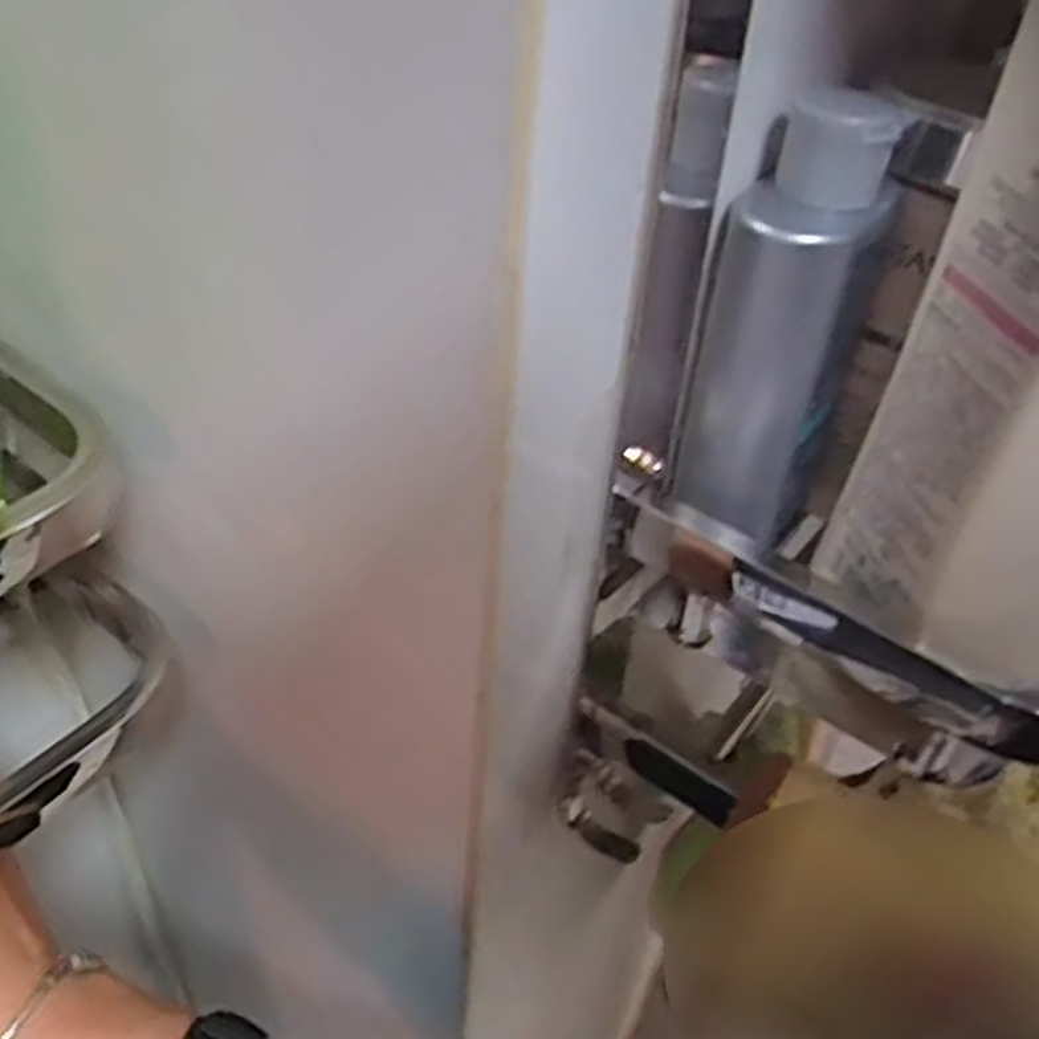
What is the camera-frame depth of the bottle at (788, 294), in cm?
27.6
